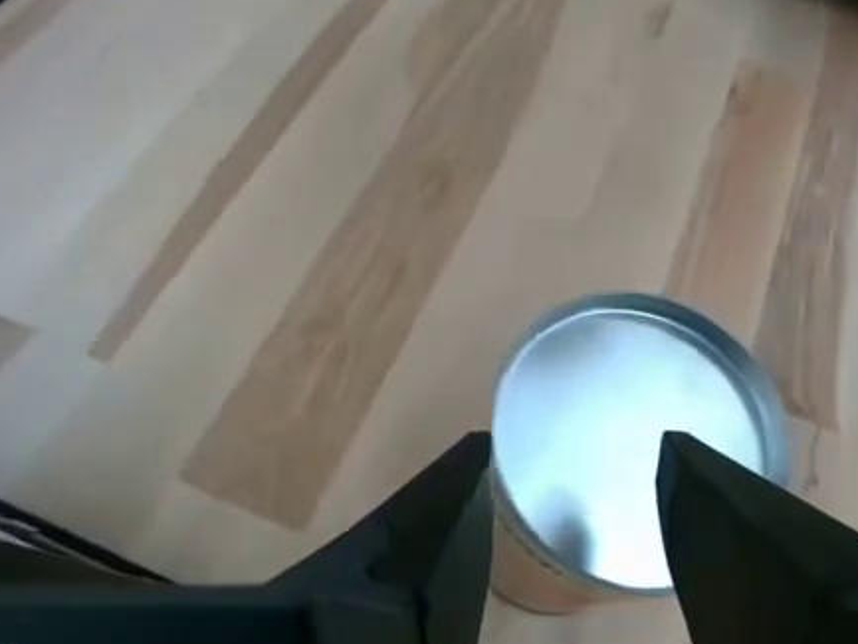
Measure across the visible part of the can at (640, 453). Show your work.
True size ≈ 6.8 cm
Opposite edges: (640, 294), (640, 597)
Size in the image = 597 − 294 = 303 px
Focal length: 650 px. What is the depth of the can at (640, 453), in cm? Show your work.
Distance from the camera = focal length × true size / size in the image = 650 × 6.8 / 303 = 14.6 cm
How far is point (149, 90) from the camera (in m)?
0.28
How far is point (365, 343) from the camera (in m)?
0.24
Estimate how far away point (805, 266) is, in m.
0.29
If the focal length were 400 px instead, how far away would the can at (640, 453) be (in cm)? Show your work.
Distance from the camera = focal length × true size / size in the image = 400 × 6.8 / 303 = 9.0 cm
